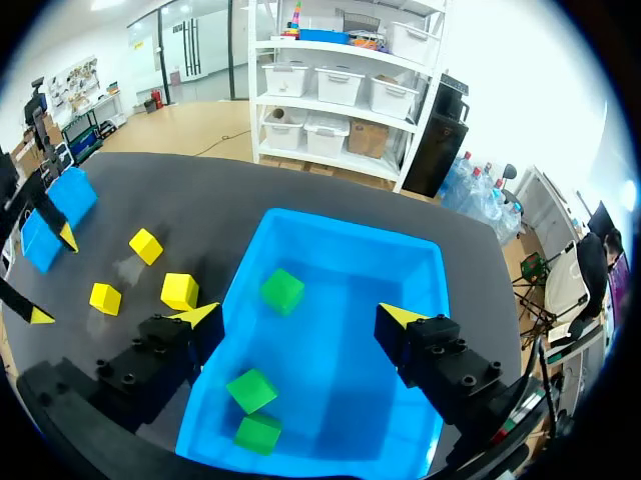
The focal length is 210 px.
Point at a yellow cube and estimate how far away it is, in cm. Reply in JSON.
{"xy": [145, 245], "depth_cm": 20.2}
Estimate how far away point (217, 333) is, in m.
0.09
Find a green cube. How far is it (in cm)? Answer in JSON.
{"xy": [281, 292], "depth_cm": 18.0}
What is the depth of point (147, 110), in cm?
247.1
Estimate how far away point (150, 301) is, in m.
0.19
